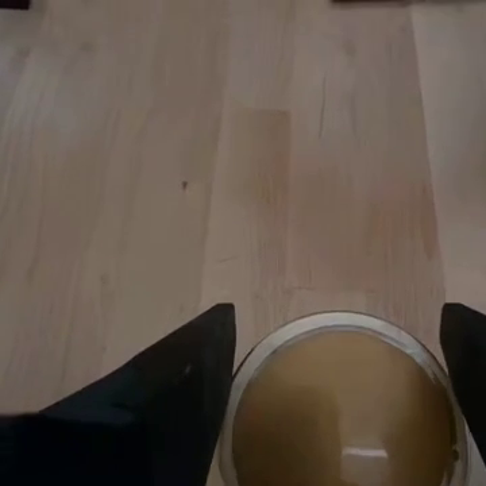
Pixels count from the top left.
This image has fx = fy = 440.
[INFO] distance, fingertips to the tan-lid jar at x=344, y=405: 2 cm
